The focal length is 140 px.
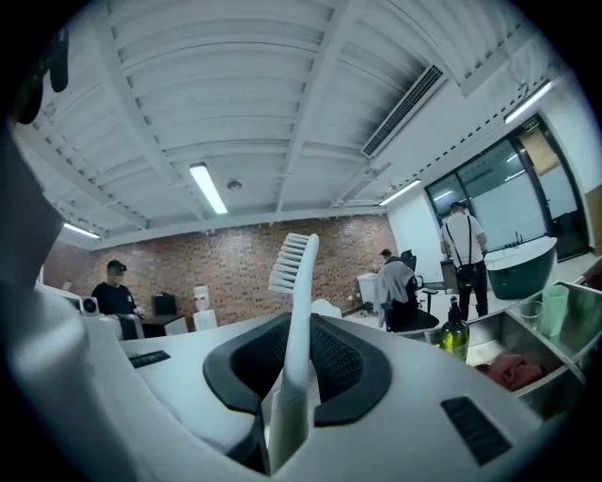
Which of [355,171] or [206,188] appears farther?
[355,171]

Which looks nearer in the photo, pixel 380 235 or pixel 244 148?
pixel 244 148

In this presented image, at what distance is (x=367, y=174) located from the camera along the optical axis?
3421 millimetres

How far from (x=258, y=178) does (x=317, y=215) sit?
2.63m

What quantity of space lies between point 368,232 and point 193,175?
6288 millimetres

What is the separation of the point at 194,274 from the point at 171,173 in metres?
2.84

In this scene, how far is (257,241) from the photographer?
4.44 meters

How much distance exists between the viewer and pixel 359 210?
18.820 ft

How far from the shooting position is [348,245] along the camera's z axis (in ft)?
17.51

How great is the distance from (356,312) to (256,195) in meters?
5.15

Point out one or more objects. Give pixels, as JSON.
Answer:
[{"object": "toothbrush", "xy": [296, 264]}, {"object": "cart", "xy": [527, 325]}, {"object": "green bottle", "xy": [451, 337]}]

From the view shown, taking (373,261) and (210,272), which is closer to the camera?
(210,272)

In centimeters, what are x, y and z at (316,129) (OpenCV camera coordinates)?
(41.3, -226.3, 232.3)

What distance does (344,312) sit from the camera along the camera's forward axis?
4626 millimetres

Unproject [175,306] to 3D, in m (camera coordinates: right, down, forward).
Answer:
(-3.357, 1.728, 3.082)

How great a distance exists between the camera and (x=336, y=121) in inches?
85.74

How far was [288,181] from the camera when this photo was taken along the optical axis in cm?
345.1

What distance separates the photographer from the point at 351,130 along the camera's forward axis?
7.878 feet
